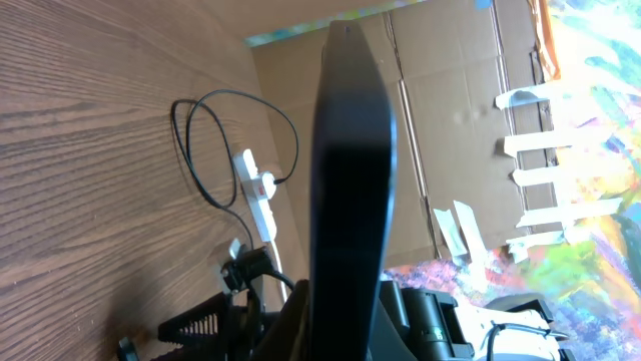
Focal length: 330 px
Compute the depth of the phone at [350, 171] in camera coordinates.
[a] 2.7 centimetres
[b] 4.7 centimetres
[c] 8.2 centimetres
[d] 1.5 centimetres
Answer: [b] 4.7 centimetres
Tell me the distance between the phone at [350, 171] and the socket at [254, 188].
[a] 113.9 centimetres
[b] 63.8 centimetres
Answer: [b] 63.8 centimetres
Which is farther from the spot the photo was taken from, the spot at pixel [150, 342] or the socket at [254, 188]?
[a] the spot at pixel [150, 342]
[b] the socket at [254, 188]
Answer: [b] the socket at [254, 188]
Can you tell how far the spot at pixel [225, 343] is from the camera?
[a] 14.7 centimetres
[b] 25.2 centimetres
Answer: [b] 25.2 centimetres
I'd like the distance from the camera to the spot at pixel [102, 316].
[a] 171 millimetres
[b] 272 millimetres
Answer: [b] 272 millimetres
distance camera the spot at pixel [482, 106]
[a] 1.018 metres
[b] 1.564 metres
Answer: [a] 1.018 metres
